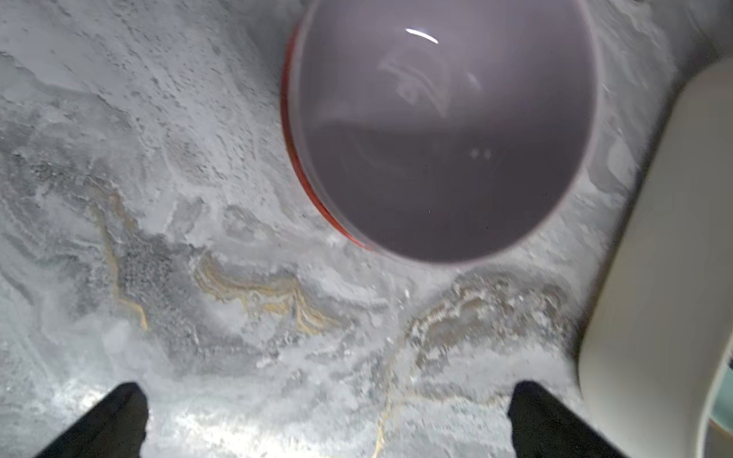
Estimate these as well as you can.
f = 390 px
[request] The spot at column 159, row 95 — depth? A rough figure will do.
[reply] 7 inches
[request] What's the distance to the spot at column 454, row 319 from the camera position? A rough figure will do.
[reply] 9 inches
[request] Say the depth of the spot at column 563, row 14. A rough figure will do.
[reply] 6 inches
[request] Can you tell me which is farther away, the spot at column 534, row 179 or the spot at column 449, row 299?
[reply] the spot at column 449, row 299
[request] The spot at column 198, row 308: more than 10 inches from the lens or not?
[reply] no
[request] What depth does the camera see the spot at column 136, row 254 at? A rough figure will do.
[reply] 7 inches
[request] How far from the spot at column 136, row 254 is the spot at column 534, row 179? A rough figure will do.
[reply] 7 inches
